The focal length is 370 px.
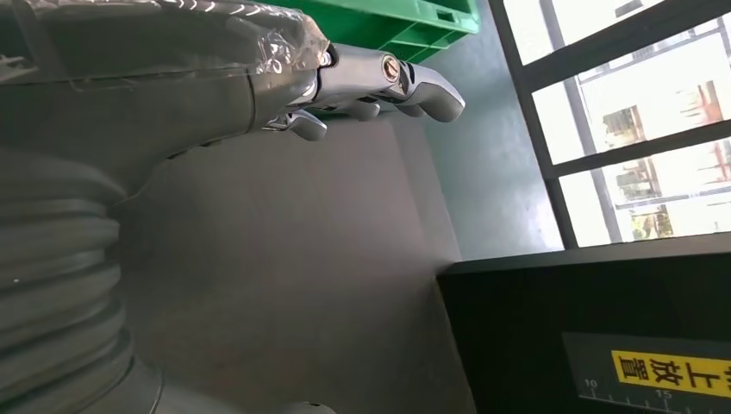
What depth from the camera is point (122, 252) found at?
0.486 feet
